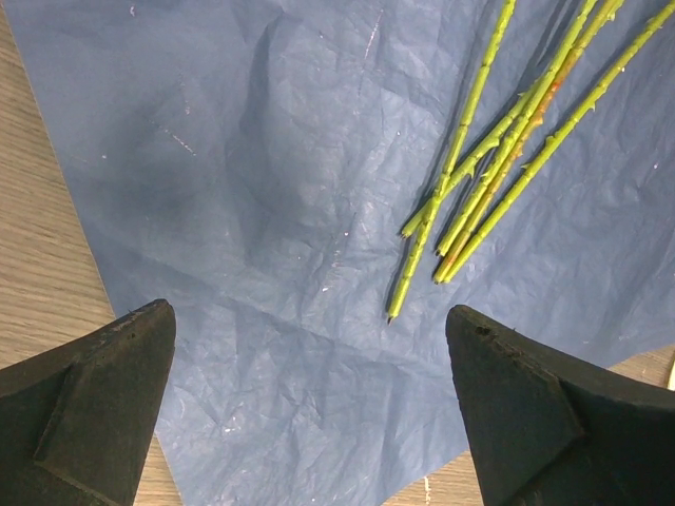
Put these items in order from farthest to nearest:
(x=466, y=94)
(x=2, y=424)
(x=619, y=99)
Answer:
(x=619, y=99) → (x=466, y=94) → (x=2, y=424)

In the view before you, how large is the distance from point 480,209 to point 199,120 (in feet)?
0.464

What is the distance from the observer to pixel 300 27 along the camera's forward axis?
17.5 cm

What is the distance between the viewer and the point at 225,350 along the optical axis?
0.202 metres

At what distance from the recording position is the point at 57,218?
6.26 inches

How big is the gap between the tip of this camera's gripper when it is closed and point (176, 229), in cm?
6.8

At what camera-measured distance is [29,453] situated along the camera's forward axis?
0.232ft

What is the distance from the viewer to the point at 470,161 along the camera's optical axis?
222 mm

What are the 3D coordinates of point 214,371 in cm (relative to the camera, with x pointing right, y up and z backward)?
(-5.6, -5.4, -20.3)

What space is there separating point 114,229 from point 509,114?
18.4 cm

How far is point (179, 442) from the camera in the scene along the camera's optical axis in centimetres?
20.6

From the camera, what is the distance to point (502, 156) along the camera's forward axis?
0.732 ft

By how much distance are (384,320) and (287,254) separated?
0.067 metres

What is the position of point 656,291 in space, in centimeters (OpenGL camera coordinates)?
(22.2, -2.7, -32.5)

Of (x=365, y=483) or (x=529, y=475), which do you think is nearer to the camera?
(x=529, y=475)

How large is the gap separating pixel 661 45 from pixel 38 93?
0.306 metres

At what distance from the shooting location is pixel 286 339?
0.702ft

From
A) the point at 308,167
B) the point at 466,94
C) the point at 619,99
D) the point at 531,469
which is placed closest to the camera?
the point at 531,469

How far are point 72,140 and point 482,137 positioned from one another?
7.09 inches

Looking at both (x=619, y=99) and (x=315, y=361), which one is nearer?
(x=315, y=361)

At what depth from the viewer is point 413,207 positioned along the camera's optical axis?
222 mm

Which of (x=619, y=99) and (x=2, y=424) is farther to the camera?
(x=619, y=99)

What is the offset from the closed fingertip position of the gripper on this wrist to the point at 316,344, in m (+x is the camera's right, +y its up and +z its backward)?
(-0.001, -0.026, -0.073)

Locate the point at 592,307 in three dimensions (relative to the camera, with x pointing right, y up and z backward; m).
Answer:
(0.165, -0.035, -0.302)

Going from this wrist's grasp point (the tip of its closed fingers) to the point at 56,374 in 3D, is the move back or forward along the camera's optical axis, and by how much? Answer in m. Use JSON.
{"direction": "back", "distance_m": 0.069}

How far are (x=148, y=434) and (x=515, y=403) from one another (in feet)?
0.310

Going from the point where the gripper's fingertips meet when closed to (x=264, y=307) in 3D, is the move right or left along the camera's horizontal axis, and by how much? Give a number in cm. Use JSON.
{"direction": "left", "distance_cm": 2.4}
